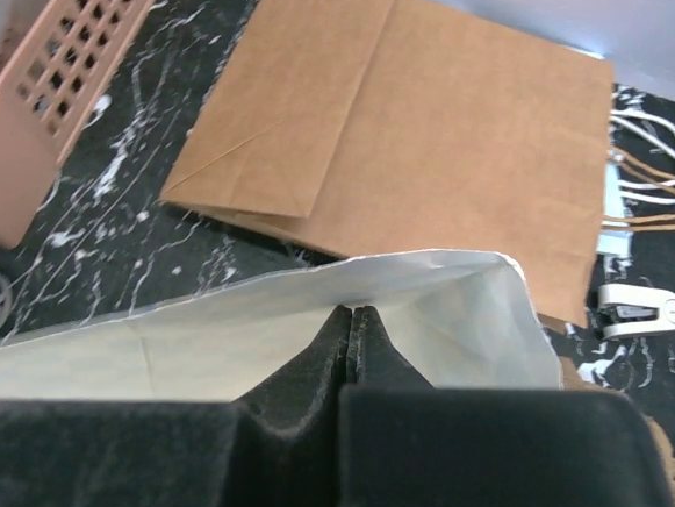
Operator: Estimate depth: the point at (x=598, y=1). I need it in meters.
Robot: about 0.412 meters
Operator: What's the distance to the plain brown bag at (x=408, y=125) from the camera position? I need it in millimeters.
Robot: about 384 millimeters
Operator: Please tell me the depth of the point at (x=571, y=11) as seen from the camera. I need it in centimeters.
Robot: about 42.8 centimeters
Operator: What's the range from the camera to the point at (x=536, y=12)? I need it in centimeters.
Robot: about 44.1 centimeters
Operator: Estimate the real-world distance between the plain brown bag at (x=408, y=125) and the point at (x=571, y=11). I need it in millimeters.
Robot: about 196 millimeters
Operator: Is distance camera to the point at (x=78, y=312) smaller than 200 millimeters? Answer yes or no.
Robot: no
